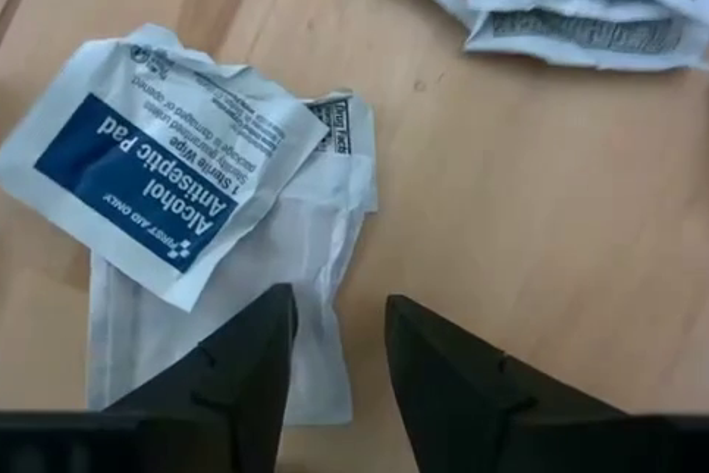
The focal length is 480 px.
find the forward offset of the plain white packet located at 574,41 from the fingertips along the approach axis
1.9 centimetres

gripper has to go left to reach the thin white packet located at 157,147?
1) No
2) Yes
2

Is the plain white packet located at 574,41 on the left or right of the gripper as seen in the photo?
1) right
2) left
1

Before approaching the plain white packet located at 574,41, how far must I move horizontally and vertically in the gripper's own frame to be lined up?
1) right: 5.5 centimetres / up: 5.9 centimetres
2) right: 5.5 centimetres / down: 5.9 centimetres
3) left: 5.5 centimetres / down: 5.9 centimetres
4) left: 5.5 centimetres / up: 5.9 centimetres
1

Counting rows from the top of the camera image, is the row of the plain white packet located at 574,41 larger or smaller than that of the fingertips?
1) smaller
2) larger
1

